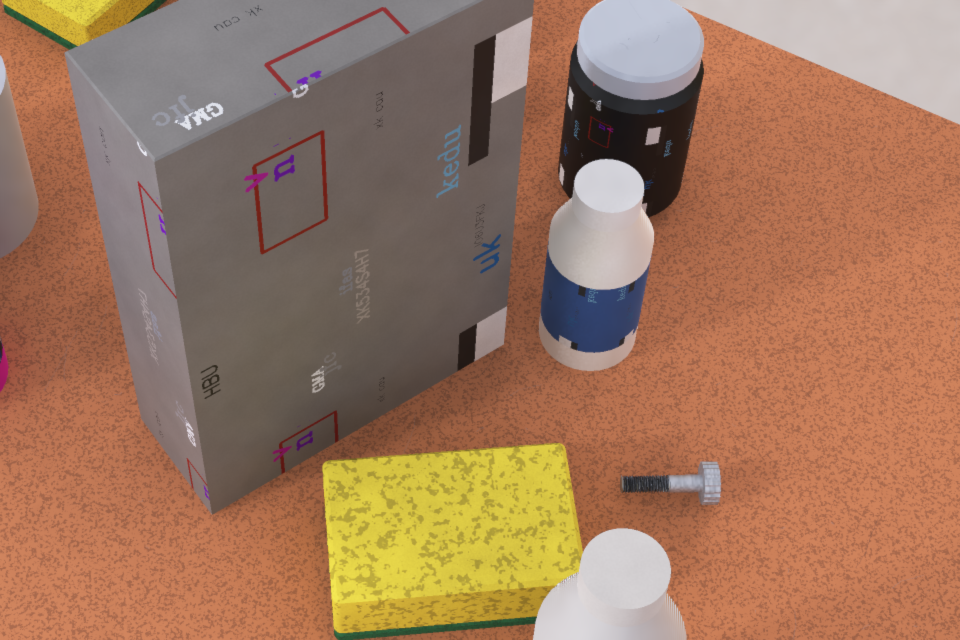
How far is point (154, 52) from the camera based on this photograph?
617 mm

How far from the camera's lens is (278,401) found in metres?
0.745

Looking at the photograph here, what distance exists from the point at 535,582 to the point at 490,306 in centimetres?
13.9

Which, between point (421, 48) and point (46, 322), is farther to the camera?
point (46, 322)

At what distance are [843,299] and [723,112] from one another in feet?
0.427

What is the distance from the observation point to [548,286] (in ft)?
2.637

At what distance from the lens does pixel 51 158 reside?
895 mm

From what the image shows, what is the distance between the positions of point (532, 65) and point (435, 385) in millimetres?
212

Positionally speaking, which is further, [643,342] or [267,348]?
[643,342]

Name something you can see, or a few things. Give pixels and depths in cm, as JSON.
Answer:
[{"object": "sponge", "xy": [448, 539], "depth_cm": 73.4}, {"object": "bolt", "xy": [679, 483], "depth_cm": 78.2}]

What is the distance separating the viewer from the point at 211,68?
61.3 cm

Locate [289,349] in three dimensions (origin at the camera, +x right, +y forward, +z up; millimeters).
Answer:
(-77, 722, -12)

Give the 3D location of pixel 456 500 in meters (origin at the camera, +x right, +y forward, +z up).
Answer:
(-0.010, 0.745, -0.076)

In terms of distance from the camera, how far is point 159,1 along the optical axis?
95.7 centimetres

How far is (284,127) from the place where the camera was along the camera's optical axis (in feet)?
2.031

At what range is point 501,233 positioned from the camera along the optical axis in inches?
30.07

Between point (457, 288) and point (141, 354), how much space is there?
0.453ft

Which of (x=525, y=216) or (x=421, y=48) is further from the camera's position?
(x=525, y=216)
